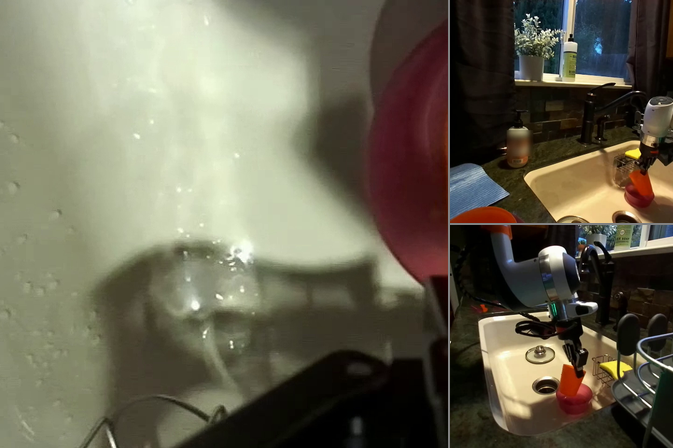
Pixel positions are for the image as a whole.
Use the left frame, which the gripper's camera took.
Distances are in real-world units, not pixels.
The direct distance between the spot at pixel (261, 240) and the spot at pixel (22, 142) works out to 10.6 cm.
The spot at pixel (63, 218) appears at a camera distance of 29.2 cm.
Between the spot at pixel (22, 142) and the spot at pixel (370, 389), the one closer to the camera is the spot at pixel (370, 389).
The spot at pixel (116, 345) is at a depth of 32.2 cm.
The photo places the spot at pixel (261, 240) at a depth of 31.3 cm.
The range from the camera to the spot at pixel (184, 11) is 27.7 cm.
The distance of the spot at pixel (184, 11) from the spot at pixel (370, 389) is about 20.2 cm.
